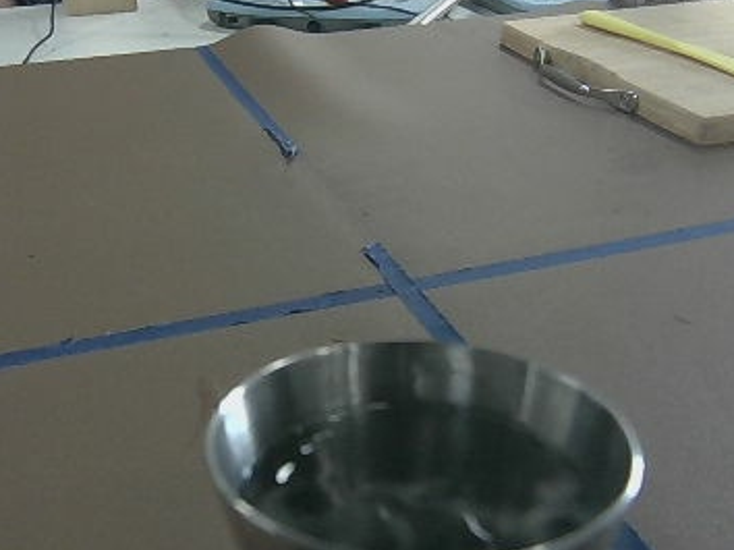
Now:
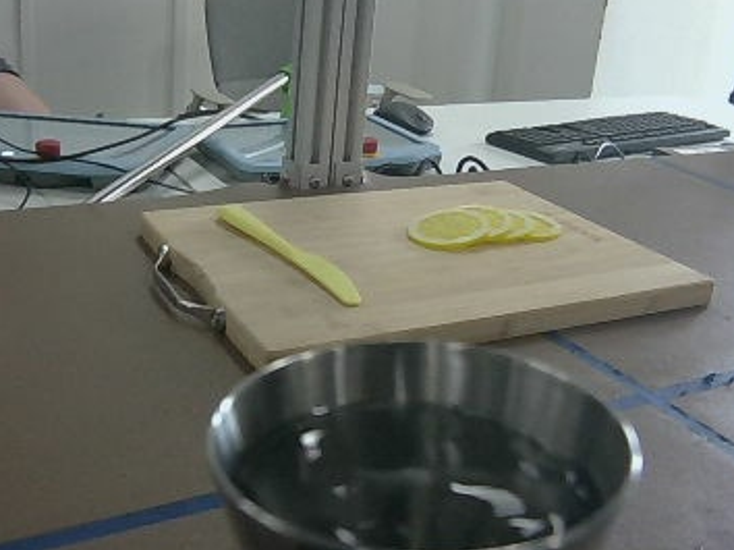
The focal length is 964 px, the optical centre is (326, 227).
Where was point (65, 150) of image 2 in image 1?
out of view
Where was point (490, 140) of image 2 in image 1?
out of view
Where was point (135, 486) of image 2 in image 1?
[629, 219]
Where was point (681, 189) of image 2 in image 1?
out of view
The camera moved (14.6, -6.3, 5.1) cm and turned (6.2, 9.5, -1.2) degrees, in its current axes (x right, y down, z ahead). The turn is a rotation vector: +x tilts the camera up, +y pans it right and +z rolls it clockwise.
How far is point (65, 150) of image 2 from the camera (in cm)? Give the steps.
Match in image 1: out of view, so can't triangulate
Depth ~ 115.9 cm
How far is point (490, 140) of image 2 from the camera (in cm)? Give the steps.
Match in image 1: out of view, so can't triangulate
Depth ~ 148.9 cm
